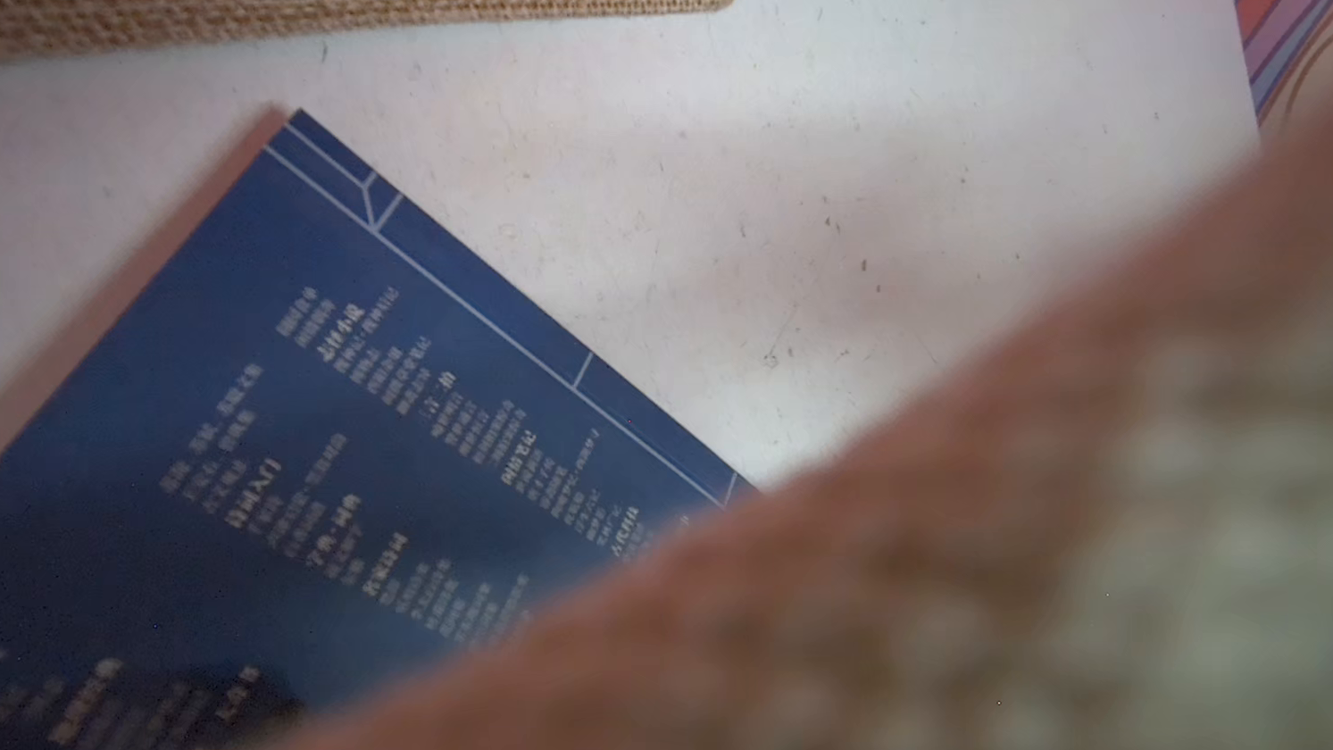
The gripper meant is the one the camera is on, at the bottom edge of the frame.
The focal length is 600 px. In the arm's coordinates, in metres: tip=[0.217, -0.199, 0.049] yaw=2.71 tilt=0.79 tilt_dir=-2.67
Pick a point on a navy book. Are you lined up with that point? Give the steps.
Navy book: pixel (337, 456)
Going straight down, the gripper lands at: (524, 679)
Error right in the image ≈ -0.038 m
Error up in the image ≈ 0.041 m
Image right, in the arm's axes = (cos(yaw), sin(yaw)) = (cos(2.71), sin(2.71)) = (-0.908, 0.418)
Image up, in the arm's axes = (-sin(yaw), cos(yaw)) = (-0.418, -0.908)
Move = error right × image right + error up × image up = -0.038 × (-0.908, 0.418) + 0.041 × (-0.418, -0.908) = (0.017, -0.053) m
New position = tip + move = (0.217, -0.199) + (0.017, -0.053) = (0.234, -0.252) m
Distance to move = √(0.017² + (-0.053)²) = 0.056 m
Lined up (within 0.02 m)? 0.056 ≥ 0.02, so no
